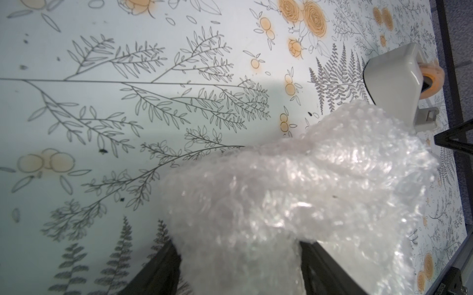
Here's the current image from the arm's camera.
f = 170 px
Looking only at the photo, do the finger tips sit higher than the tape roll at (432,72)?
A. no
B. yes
A. no
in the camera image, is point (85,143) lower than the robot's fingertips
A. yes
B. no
B. no
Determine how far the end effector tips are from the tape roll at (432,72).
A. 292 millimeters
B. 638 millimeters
A. 292 millimeters
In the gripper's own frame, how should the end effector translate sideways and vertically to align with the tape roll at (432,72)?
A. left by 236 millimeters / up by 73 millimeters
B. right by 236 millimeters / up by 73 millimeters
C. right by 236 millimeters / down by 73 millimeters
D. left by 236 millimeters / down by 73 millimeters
B. right by 236 millimeters / up by 73 millimeters
